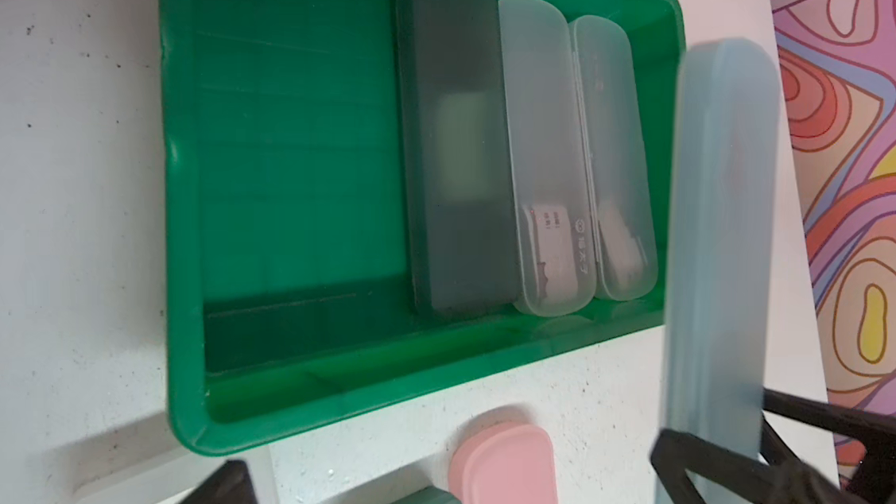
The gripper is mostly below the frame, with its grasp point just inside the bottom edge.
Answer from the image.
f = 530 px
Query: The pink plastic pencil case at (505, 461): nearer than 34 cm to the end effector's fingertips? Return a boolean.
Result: true
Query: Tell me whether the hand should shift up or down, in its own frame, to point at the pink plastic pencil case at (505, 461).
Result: down
